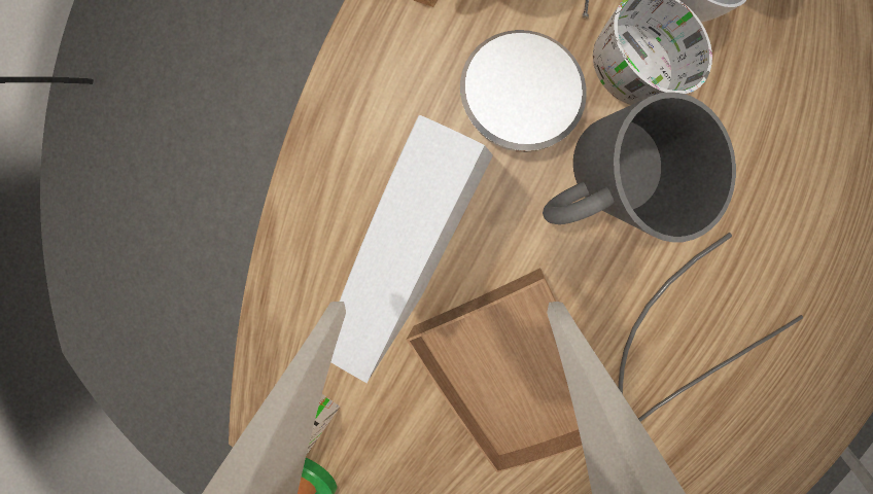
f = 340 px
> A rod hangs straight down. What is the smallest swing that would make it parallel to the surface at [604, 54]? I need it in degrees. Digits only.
1
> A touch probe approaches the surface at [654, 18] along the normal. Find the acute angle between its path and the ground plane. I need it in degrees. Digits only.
1
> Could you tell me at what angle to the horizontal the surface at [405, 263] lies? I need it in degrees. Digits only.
0
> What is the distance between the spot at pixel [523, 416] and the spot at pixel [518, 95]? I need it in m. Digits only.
0.277
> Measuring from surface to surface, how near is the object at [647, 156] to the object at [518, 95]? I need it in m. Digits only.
0.010
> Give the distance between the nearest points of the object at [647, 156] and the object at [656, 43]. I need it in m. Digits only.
0.010
